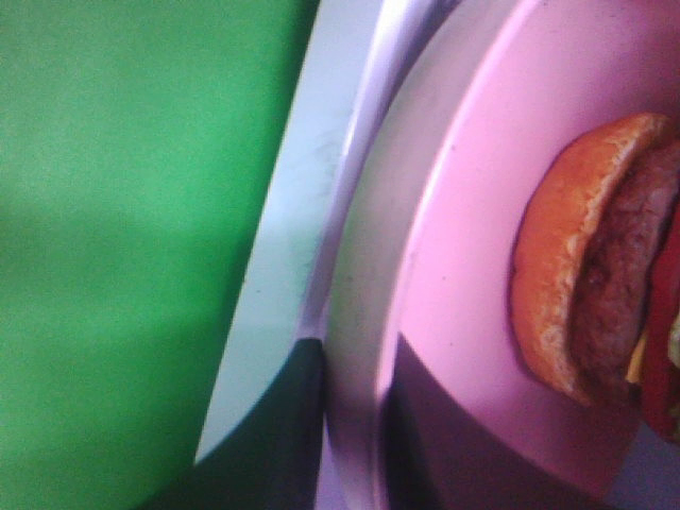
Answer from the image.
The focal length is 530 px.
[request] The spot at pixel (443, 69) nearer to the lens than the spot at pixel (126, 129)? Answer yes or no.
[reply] Yes.
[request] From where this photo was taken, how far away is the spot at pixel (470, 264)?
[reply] 16.7 cm.
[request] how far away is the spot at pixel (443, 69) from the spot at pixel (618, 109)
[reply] 11.8 cm.
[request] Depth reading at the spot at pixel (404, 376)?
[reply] 9.8 cm.
